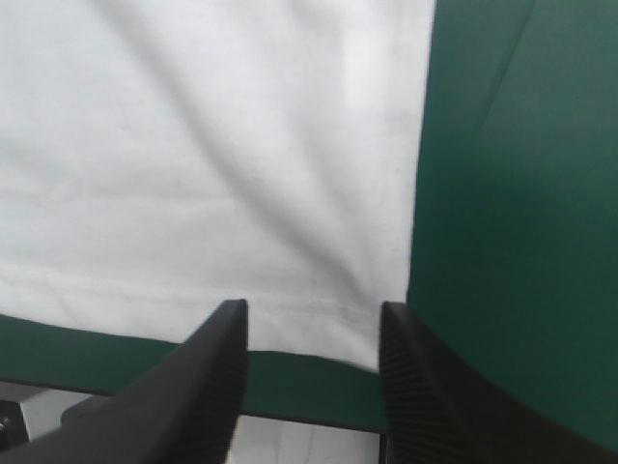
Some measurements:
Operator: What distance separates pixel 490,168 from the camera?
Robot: Around 6 in
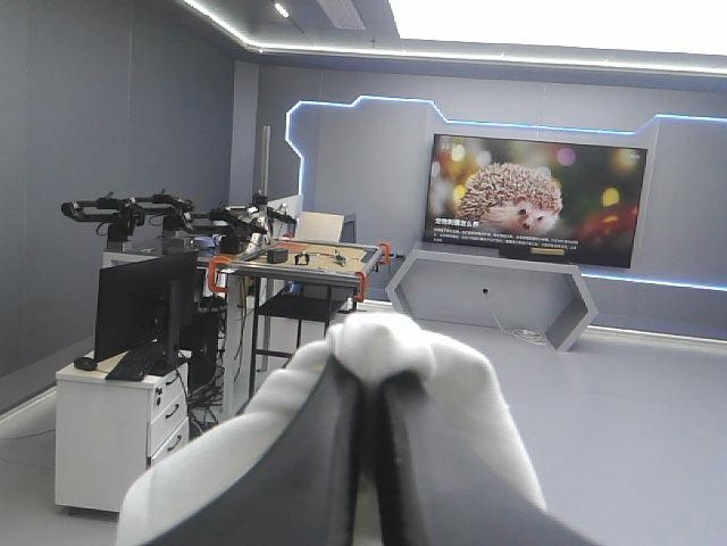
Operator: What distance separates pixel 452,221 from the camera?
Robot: Around 223 in
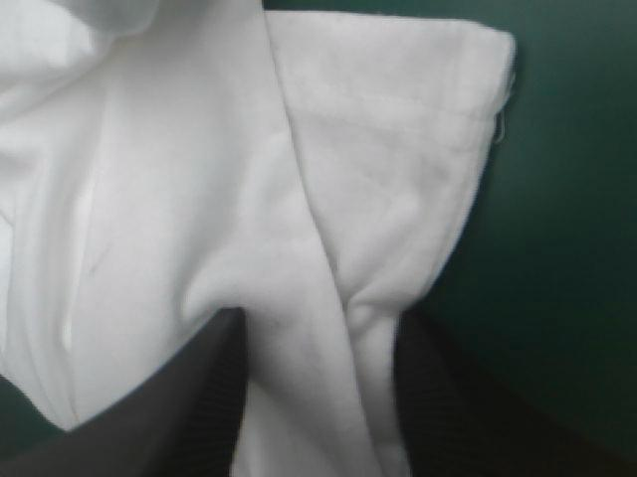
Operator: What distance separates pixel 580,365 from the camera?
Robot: Around 4 in
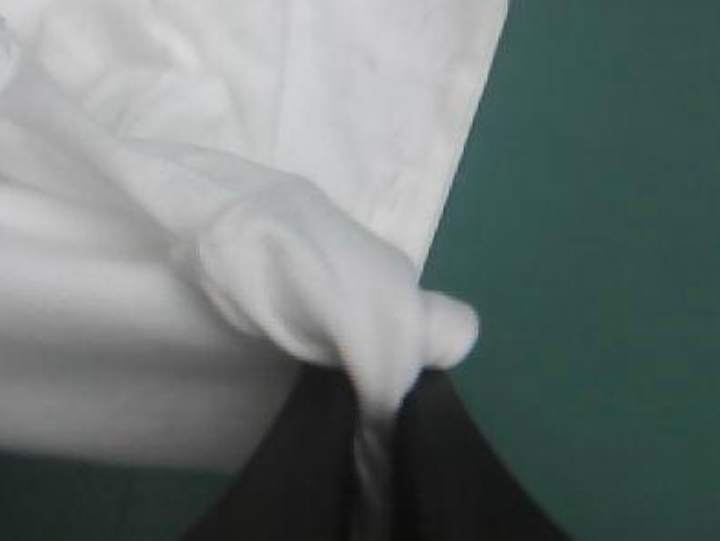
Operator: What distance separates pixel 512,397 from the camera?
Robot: Around 11 in
